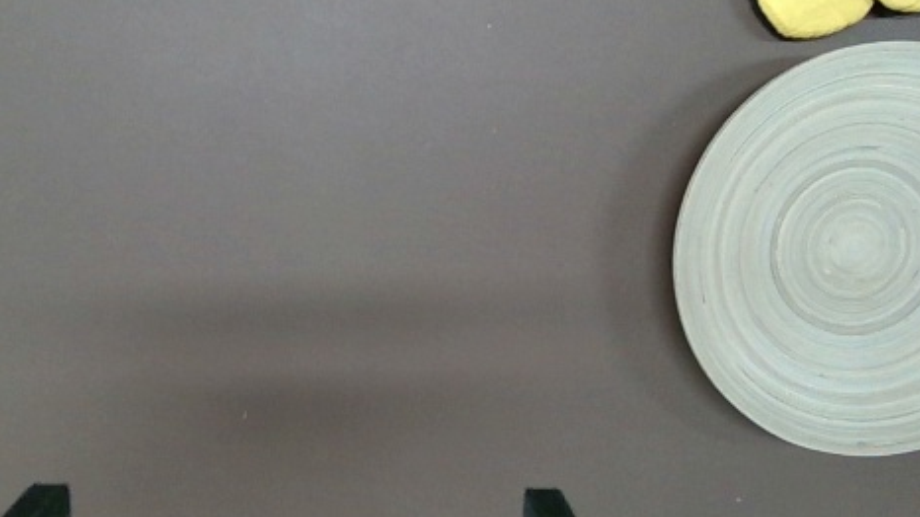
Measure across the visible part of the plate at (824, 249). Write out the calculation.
True span ≈ 28.6 cm
Opposite edges: (824, 56), (824, 450)
Apparent span = 450 - 56 = 394 px
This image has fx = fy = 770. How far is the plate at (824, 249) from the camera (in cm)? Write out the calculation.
Depth = focal length * true span / apparent span = 770 * 28.6 / 394 = 55.9 cm
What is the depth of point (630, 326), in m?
0.575
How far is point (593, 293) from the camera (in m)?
0.572
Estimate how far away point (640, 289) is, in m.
0.572
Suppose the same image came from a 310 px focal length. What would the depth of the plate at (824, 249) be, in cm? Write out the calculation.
Depth = focal length * true span / apparent span = 310 * 28.6 / 394 = 22.5 cm
